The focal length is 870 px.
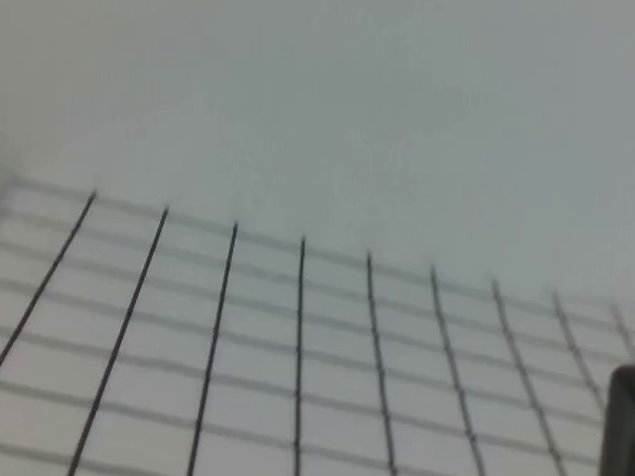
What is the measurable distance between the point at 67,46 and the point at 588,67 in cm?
34.9

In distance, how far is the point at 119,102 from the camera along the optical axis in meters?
0.586

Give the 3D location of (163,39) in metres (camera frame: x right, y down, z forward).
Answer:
(-0.100, -0.129, 0.564)

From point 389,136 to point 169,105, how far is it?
155mm

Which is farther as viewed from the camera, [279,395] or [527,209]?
[527,209]

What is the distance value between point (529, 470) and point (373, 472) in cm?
10.4

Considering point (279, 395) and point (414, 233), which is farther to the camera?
point (414, 233)

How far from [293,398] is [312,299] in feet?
0.380

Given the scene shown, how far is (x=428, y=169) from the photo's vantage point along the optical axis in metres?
0.629

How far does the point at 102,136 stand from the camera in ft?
1.963

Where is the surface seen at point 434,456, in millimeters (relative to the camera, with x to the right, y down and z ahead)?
(66, 125, 498)

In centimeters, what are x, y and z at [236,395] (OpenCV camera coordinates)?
(-4.6, 8.9, 49.4)

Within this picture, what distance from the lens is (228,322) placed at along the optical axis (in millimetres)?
556

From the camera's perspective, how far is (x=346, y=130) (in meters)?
0.610

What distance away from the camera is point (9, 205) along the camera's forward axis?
599 millimetres

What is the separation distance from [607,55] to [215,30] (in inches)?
10.47

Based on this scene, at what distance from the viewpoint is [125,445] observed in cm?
43.5

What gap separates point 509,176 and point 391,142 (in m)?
0.094

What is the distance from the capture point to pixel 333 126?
60.7 centimetres

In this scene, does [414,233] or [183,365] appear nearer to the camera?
[183,365]

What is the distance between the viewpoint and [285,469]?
453 millimetres
